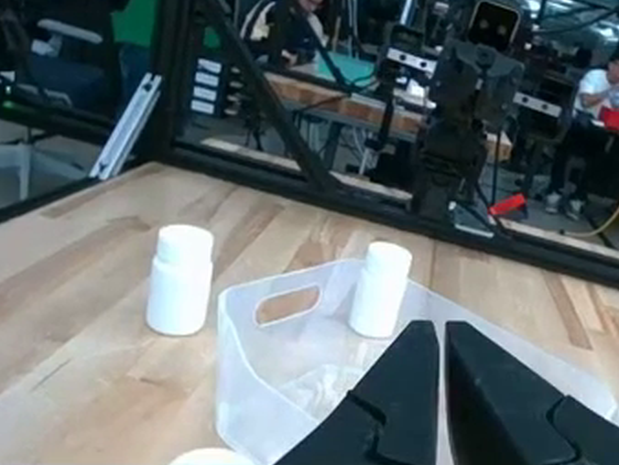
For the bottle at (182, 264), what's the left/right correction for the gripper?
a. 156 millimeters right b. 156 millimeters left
b
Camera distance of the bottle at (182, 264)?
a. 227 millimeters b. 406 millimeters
b
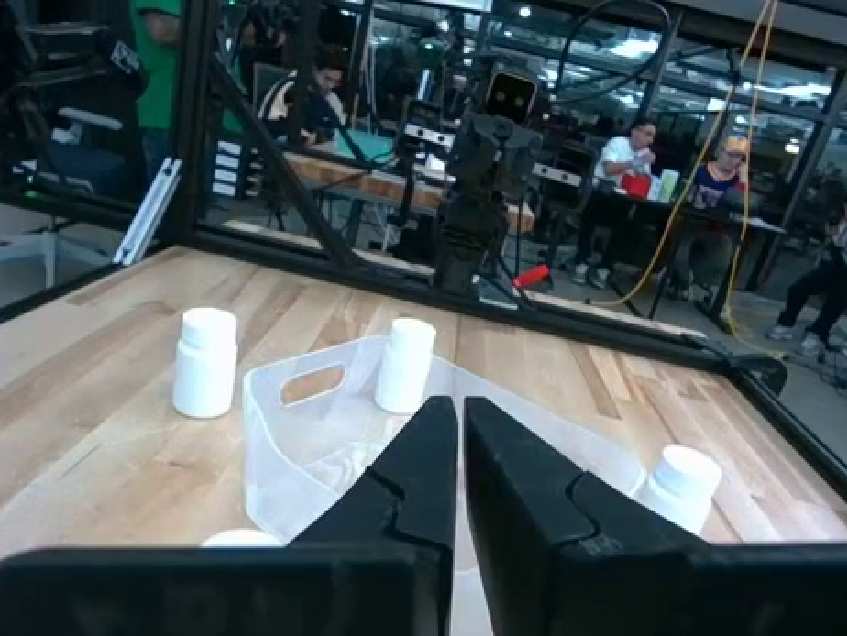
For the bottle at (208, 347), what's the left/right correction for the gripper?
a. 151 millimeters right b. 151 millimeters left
b
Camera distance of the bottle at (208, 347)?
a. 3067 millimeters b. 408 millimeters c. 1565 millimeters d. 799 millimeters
b
